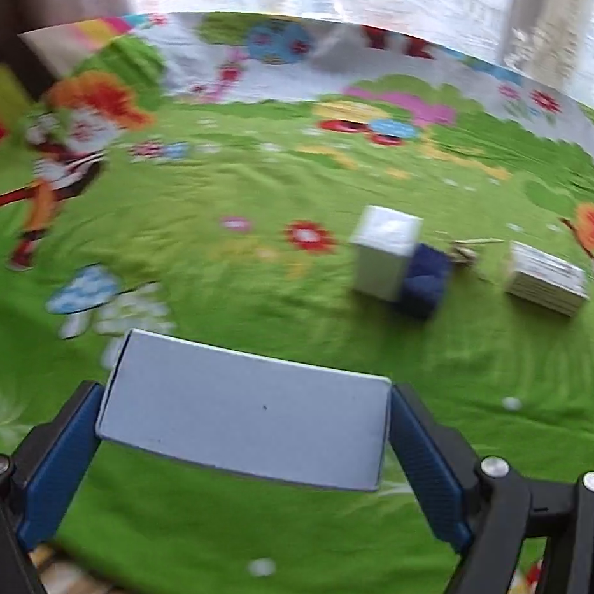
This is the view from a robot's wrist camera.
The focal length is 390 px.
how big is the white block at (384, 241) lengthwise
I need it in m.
I'd say 0.058 metres.
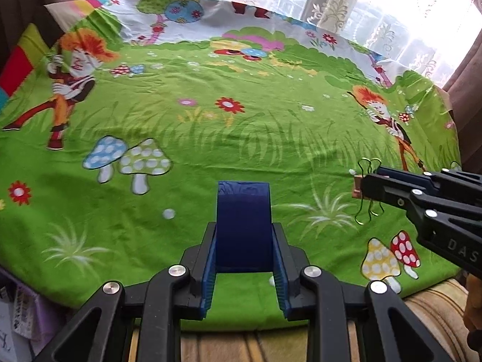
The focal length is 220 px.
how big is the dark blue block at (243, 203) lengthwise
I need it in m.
I'd say 0.047 metres.
